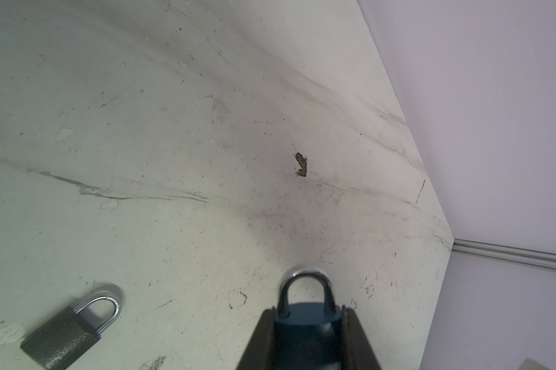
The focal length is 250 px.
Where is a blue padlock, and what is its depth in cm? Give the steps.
Position in the image: (307, 322)
Opposite edges: (275, 325), (340, 325)
Apparent span = 340 - 275 = 65 px
True span: about 2.2 cm
Distance = focal length * true span / apparent span = 250 * 2.2 / 65 = 8.5 cm
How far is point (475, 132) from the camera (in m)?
0.494
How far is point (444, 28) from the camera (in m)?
0.396
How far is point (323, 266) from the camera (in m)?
0.363
